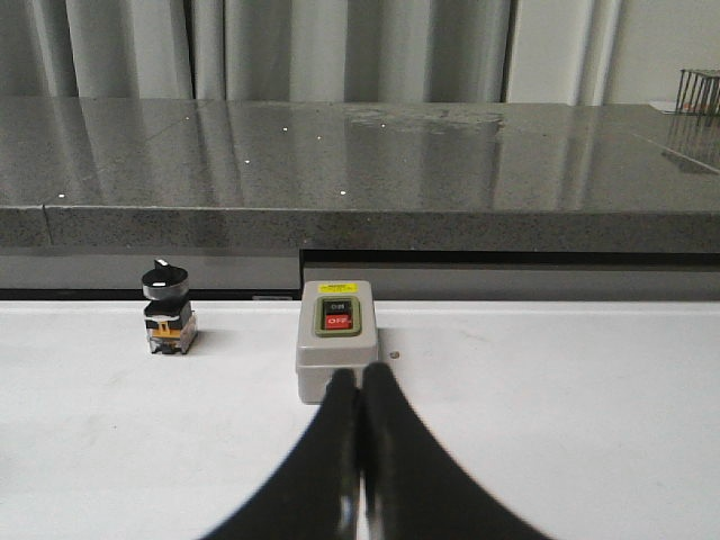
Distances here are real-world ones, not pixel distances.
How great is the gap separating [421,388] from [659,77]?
0.959m

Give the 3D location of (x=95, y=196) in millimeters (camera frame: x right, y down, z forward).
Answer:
(-243, -56, 518)

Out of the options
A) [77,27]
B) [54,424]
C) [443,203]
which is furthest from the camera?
[77,27]

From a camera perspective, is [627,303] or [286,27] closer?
[627,303]

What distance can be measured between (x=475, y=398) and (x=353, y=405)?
335mm

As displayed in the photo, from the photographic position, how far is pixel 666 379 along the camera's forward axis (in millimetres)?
434

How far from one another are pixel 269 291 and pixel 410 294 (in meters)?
0.139

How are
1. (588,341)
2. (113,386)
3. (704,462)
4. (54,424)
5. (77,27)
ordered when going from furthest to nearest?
(77,27) > (588,341) > (113,386) > (54,424) > (704,462)

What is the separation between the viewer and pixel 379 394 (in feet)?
0.321

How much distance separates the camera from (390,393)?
99mm

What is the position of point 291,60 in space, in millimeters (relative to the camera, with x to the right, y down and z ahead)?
(-126, -386, 1091)

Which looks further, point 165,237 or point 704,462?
point 165,237

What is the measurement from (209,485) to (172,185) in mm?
321

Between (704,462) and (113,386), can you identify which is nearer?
(704,462)

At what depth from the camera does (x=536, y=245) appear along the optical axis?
51.1cm

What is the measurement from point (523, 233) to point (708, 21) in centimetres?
84.5

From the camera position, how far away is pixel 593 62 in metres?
1.049

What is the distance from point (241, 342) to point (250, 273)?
0.089 m

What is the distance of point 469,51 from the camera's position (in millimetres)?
1060

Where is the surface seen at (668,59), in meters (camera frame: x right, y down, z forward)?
(0.595, -0.377, 1.065)

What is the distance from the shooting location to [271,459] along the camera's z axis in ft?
1.156

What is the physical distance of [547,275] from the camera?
0.541 m

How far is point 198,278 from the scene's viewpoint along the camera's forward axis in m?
0.538
